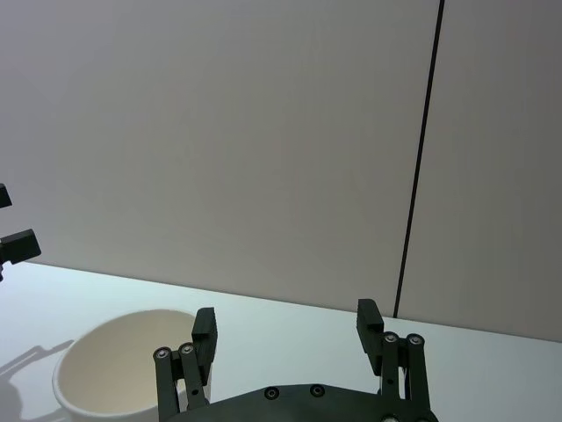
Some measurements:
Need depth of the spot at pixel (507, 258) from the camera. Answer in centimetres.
roughly 36 cm
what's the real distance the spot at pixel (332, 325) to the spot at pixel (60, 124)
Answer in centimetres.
roughly 43 cm
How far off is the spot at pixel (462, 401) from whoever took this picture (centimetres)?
roughly 32 cm
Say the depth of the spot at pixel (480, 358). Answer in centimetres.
roughly 37 cm
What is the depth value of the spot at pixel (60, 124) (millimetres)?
roughly 440 mm
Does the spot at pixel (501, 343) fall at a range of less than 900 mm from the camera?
yes
